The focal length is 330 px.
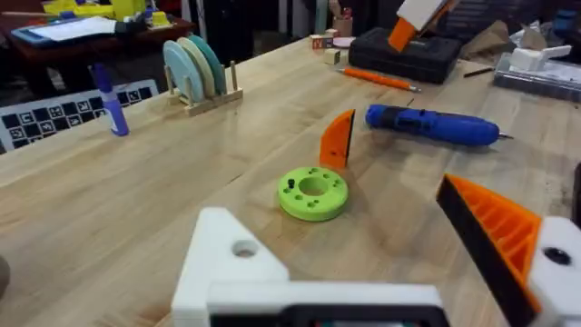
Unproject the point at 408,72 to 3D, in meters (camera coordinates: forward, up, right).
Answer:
(0.757, 0.216, 0.275)

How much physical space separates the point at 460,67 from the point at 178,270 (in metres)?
0.815

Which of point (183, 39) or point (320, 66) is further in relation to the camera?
point (320, 66)

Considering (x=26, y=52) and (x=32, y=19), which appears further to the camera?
(x=32, y=19)

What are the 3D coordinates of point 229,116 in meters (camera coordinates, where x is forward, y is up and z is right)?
(0.608, 0.092, -0.108)

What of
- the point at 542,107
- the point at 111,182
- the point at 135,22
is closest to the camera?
the point at 111,182

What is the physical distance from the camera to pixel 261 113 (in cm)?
62.2

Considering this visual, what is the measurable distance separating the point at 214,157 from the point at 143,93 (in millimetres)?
1214

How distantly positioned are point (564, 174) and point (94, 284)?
2.059 ft

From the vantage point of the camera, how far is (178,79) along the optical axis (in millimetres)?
609

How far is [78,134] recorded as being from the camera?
21.79 inches

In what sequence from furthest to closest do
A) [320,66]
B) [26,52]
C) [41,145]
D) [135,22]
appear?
[135,22] → [26,52] → [320,66] → [41,145]

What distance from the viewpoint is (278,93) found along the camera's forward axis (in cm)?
69.4

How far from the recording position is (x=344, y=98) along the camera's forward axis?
679 millimetres

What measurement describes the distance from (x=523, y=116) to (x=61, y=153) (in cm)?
80.8

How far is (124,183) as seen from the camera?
0.453m

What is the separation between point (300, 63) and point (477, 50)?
0.998m

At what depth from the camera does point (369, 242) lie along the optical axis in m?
0.377

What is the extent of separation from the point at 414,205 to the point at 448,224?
0.045m

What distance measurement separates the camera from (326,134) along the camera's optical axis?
47.1 centimetres

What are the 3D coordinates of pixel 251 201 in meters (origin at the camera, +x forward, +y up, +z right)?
(0.428, -0.045, -0.048)

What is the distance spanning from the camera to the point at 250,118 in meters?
0.605
